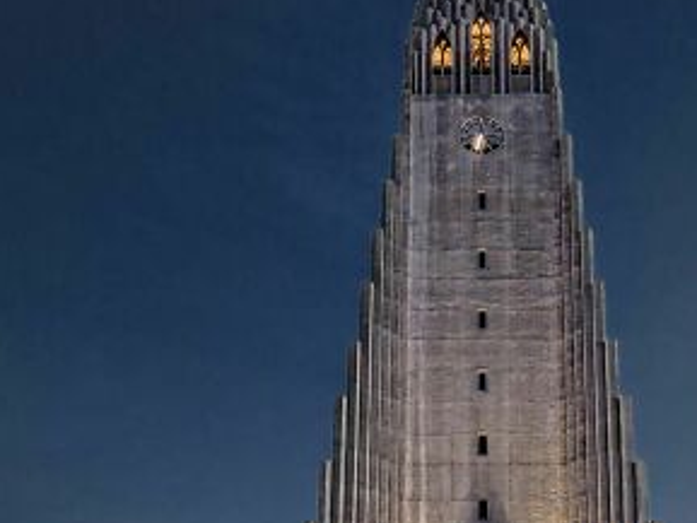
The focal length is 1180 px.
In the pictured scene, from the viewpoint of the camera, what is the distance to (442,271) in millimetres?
48420

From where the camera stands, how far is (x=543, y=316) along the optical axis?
46997 mm

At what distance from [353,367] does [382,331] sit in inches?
83.0

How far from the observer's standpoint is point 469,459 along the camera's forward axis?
45128 mm

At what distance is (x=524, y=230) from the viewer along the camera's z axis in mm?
48655

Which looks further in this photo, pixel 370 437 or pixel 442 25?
pixel 442 25

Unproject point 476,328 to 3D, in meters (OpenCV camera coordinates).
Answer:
(5.17, 2.71, 47.24)

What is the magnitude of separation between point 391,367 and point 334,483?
5.36 meters

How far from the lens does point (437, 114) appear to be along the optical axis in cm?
5139

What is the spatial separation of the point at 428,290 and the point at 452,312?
1364 mm

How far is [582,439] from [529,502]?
324 centimetres

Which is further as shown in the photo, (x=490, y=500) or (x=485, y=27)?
(x=485, y=27)

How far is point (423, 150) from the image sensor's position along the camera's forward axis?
50.8 metres

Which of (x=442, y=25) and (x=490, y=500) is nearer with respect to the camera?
(x=490, y=500)

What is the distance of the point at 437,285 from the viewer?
1897 inches

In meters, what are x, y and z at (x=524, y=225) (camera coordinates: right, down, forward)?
(7.33, -1.51, 48.73)

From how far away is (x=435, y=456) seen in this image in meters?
45.3

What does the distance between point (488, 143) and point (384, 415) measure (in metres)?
13.0

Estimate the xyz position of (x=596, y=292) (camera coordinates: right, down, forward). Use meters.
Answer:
(9.73, 1.20, 45.50)

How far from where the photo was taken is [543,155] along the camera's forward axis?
164 ft

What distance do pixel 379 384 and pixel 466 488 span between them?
17.1ft
